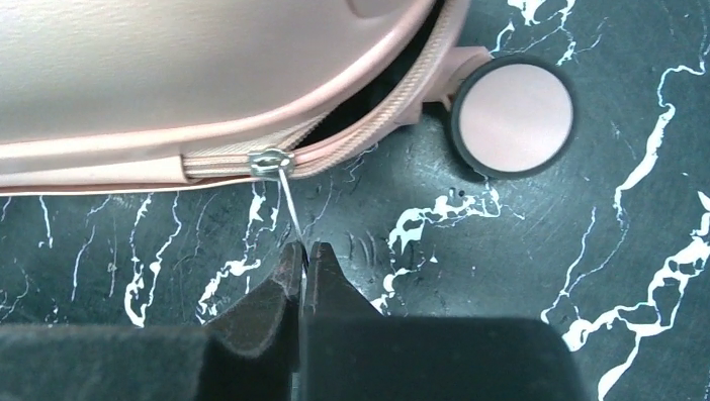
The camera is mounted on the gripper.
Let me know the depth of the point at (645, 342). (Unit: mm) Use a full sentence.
The point at (645, 342) has a depth from the camera of 237 millimeters.
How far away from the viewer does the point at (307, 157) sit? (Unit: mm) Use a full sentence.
From where the picture was taken, the point at (307, 157) is about 140 millimeters away.
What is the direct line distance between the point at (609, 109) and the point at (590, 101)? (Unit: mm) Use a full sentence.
The distance separating the point at (609, 109) and the point at (590, 101) is roughly 10 millimeters.
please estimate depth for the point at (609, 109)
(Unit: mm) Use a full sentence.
The camera sees the point at (609, 109) at a depth of 235 millimeters.
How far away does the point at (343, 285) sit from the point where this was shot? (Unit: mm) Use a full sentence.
Along the camera's viewing axis, the point at (343, 285) is 102 millimeters out.
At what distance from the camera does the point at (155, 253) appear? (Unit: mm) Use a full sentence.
The camera depth at the point at (155, 253) is 275 millimeters.
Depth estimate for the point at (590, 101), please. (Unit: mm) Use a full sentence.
The point at (590, 101) sits 236 millimeters from the camera.
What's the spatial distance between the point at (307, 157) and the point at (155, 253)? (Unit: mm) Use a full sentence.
A straight line from the point at (307, 157) to the point at (155, 253) would be 183 millimeters long.
